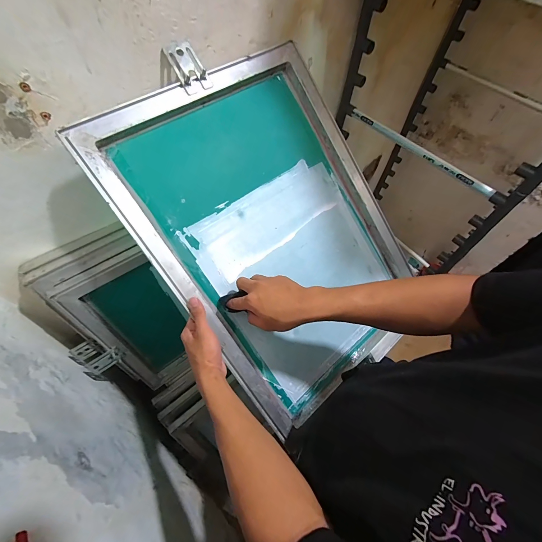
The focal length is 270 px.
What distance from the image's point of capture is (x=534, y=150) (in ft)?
3.439

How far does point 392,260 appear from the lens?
64.4 centimetres

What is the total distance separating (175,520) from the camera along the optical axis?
25.41 inches

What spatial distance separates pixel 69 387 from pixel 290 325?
52.1cm

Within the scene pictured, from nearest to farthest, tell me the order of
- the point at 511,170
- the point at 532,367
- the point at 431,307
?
the point at 532,367, the point at 431,307, the point at 511,170

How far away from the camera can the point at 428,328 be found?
14.61 inches

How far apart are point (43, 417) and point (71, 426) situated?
74mm

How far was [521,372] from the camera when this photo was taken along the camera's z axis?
0.739ft

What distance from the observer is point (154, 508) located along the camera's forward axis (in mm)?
575

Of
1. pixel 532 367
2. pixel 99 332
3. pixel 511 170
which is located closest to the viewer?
pixel 532 367

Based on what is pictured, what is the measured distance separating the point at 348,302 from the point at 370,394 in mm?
124

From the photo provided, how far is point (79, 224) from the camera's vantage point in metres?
0.571

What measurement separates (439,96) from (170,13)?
1.094 metres

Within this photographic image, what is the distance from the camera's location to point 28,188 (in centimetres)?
47.0

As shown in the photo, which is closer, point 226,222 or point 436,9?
point 226,222

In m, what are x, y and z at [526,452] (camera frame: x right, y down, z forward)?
(0.165, 0.117, 0.175)

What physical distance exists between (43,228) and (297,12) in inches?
26.59

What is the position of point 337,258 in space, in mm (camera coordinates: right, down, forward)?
(148, -27, 606)

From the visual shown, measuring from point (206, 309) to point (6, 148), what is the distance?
0.388 metres

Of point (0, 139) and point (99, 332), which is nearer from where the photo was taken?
point (0, 139)

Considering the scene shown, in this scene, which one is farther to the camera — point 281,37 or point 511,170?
point 511,170

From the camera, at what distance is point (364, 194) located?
1.995ft

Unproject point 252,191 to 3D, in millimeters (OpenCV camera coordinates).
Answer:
(-35, -156, 531)
